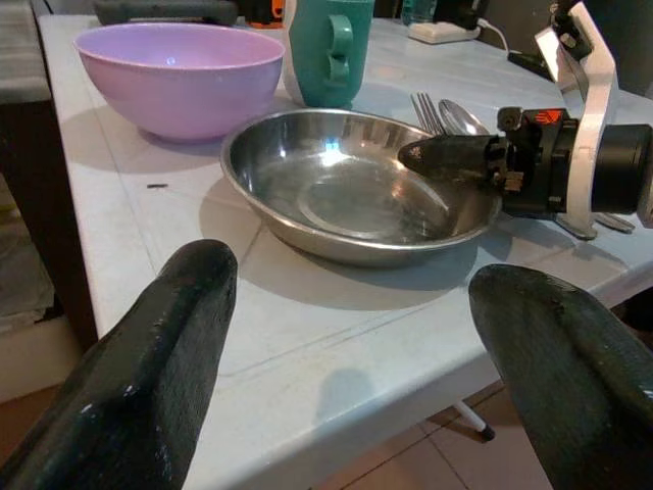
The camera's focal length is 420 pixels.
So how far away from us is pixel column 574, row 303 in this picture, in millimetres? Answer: 73
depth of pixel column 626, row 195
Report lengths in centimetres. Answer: 20.7
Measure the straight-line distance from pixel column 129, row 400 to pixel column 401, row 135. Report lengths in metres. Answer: 0.275
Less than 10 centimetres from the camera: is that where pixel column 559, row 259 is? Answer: nope
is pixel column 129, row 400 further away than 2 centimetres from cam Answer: yep
